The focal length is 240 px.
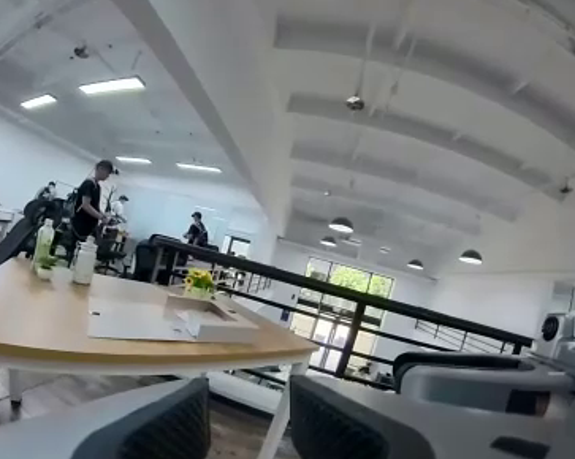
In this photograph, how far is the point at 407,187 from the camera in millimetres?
5242

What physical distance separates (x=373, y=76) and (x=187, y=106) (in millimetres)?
3035

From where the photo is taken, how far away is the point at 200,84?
1.546 m

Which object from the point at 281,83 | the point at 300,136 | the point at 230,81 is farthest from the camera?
the point at 300,136

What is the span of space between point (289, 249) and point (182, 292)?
16.931 feet

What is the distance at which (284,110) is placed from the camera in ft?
12.557

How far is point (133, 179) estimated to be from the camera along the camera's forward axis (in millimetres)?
5406

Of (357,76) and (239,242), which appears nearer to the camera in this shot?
(357,76)

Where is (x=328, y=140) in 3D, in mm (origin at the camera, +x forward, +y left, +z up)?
(4643, -811, 1741)

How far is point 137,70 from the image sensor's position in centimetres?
301.3

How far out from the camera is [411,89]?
9.572ft

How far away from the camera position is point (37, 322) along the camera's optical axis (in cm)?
33.9

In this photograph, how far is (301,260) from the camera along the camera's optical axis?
6221mm

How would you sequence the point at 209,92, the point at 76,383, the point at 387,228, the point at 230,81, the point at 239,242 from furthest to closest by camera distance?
the point at 387,228 > the point at 239,242 > the point at 230,81 > the point at 209,92 > the point at 76,383

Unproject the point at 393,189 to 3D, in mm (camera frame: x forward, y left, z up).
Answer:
(5465, -2445, 961)

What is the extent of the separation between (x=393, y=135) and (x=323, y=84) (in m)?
1.521

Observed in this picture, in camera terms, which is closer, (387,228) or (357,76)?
(357,76)

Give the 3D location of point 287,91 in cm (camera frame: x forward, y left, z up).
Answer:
(355.1, -3.9, 214.7)

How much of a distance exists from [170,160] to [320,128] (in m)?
3.738

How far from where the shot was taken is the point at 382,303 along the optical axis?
1.482 meters

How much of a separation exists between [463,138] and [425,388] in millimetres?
4633

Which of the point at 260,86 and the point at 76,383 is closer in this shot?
the point at 76,383

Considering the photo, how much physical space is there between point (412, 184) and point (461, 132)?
66.76 inches
